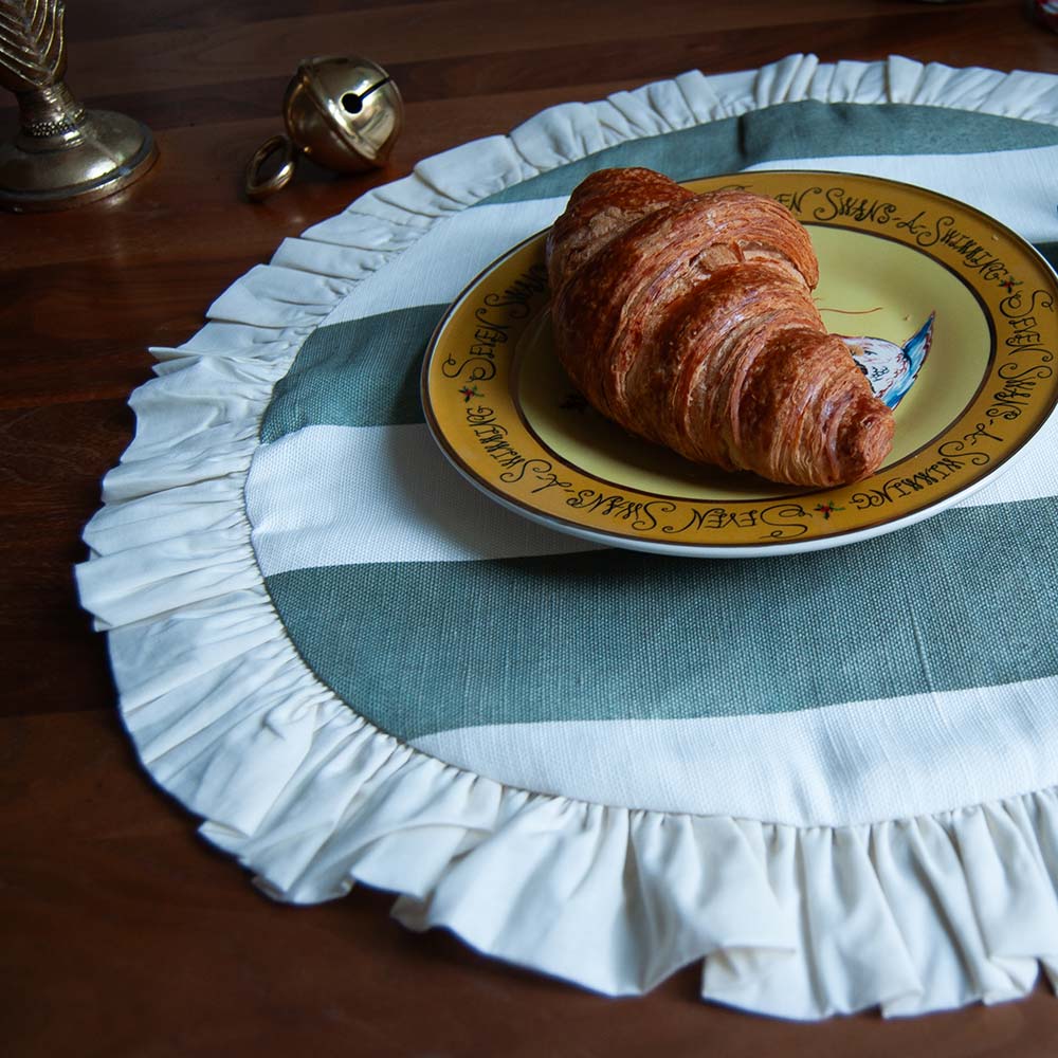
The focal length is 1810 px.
Based on this photo, what's the distance between the croissant seen at column 708, row 330 and the brass sleigh bell seen at column 331, row 122?
(1) 25.4 centimetres (2) 11.6 centimetres
Answer: (1)
What is the true 3D distance from pixel column 748, row 696 to pixel column 401, row 325?
(1) 40.5 centimetres (2) 22.2 centimetres
Answer: (2)
Say the depth of the croissant seen at column 708, row 330.
(1) 98.5 centimetres (2) 30.3 centimetres (3) 54.6 centimetres
Answer: (3)
i need the depth for the brass sleigh bell seen at column 331, row 122
(1) 73.4 centimetres (2) 127.6 centimetres
Answer: (1)
Out of pixel column 1023, row 97 and pixel column 748, row 696, which one is the farther away?
(1) pixel column 1023, row 97 (2) pixel column 748, row 696
Answer: (1)
Which lies at a shorter distance from the camera: pixel column 401, row 325 or pixel column 386, row 542?
(1) pixel column 386, row 542 (2) pixel column 401, row 325
Answer: (1)
